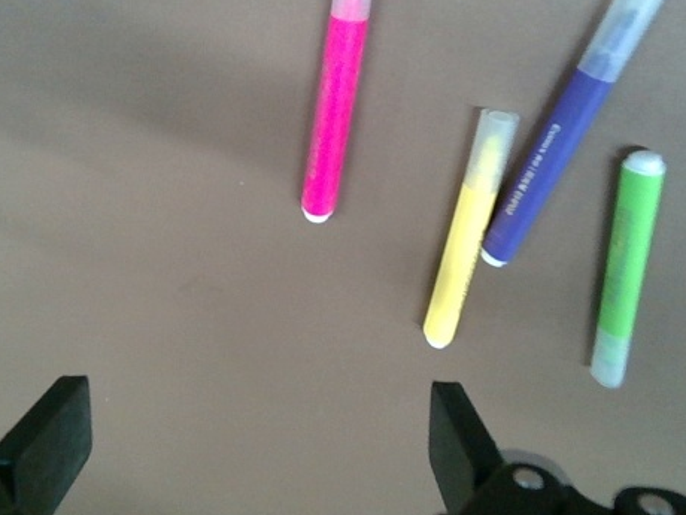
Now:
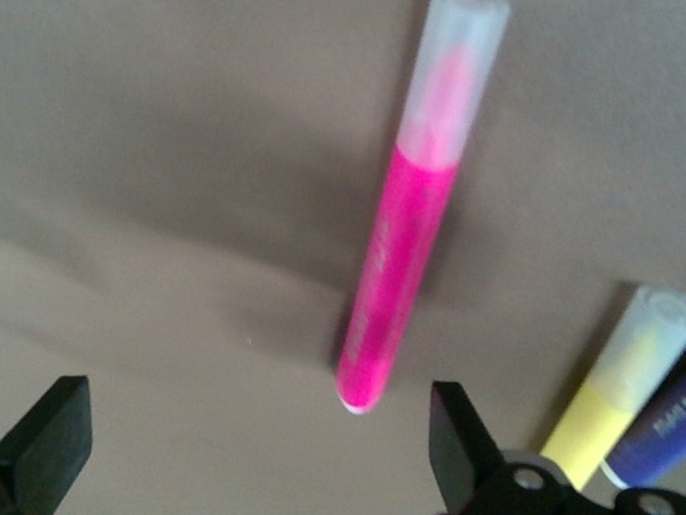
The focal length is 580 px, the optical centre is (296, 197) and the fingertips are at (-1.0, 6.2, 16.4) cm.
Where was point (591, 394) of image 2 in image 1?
[468, 193]
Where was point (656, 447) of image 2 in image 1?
[510, 224]
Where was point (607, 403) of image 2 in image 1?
[476, 194]
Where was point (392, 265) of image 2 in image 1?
[334, 93]
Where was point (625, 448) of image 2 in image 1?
[493, 232]
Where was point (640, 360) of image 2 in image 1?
[492, 159]
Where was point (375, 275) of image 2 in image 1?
[323, 104]
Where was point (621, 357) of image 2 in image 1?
[480, 160]
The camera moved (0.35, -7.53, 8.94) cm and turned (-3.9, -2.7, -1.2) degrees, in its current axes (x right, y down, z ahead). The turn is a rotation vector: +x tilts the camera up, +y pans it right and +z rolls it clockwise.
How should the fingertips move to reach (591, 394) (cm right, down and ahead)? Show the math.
Match in image 1: (468, 193)
Lens distortion: small
With the camera's turn undone = (468, 193) rotated by (3.9, 2.7, 1.2) degrees = (499, 157)
Disparity in y = 157 - 394 = -237 px
Pixels from centre = 157 - 197 = -40 px
Depth = (focal length × move down - pixels from centre × move ahead) / disparity = (580 × (-7.53) - (-40) × 8.94) / (-237) = (-4367.4 - (-357.6)) / (-237) = -4009.8 / (-237) = 16.9 cm
Right of the camera = (x - centre x) × depth / focal length = (591 - 296) × 16.9 / 580 = 8.6 cm
Down from the camera = (y - centre y) × depth / focal length = (394 - 197) × 16.9 / 580 = 5.7 cm
Offset = (right, down, depth) - fingertips = (8.6, 5.7, 16.9) - (-1.0, 6.2, 16.4) = (9.6, -0.5, 0.5) cm
Between the fingers? no
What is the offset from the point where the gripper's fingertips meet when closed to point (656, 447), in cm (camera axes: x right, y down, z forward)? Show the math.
Match in image 1: (510, 224)
Lens distortion: small
With the camera's turn undone = (510, 224) rotated by (3.9, 2.7, 1.2) degrees = (541, 189)
Disparity in y = 189 - 447 = -258 px
Pixels from centre = 189 - 197 = -8 px
Depth = (focal length × move down - pixels from centre × move ahead) / disparity = (580 × (-7.53) - (-8) × 8.94) / (-258) = (-4367.4 - (-71.52)) / (-258) = -4295.88 / (-258) = 16.7 cm
Right of the camera ≈ 10.5 cm
Down from the camera ≈ 7.3 cm
Offset = (right, down, depth) - fingertips = (10.5, 7.3, 16.7) - (-1.0, 6.2, 16.4) = (11.5, 1.1, 0.3) cm
Between the fingers? no
